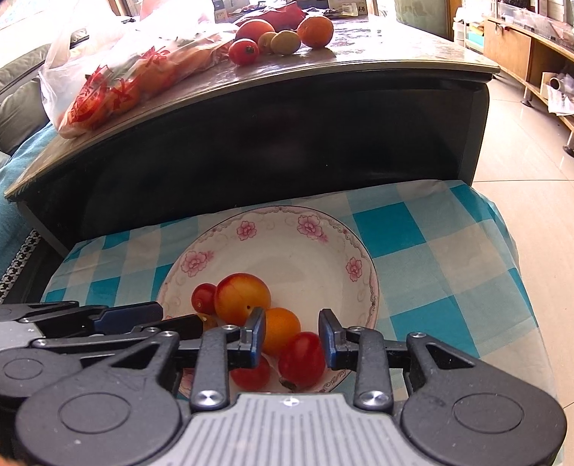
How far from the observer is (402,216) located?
25.7cm

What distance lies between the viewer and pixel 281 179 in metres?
0.29

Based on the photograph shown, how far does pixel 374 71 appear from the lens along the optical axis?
184mm

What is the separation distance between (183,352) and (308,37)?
0.884 feet

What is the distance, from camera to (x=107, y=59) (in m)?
0.21

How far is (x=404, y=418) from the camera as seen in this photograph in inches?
1.82

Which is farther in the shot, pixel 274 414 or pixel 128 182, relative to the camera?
pixel 128 182

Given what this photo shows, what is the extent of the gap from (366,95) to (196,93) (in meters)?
0.14

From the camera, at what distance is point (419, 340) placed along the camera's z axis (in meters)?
0.08

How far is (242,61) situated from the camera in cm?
22.9

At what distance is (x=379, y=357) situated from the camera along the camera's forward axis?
0.241 feet

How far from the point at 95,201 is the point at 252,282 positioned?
26.2cm

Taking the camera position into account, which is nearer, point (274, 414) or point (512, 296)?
point (274, 414)

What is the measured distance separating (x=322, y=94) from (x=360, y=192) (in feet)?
0.38

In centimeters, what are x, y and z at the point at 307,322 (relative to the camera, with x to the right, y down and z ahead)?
(1.6, 6.8, 20.6)

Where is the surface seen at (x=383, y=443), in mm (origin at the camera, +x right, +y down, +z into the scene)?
(19, 40, 40)

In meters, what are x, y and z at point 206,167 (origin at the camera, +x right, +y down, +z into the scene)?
(-0.081, -0.067, 0.274)

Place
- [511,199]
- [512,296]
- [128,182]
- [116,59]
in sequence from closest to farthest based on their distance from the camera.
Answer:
[512,296] < [116,59] < [128,182] < [511,199]

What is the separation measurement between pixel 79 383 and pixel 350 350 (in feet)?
0.28

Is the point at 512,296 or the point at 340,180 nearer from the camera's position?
the point at 512,296

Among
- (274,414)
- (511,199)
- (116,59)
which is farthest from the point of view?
(511,199)

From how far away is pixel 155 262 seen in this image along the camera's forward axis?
0.990 ft

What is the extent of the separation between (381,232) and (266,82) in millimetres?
164
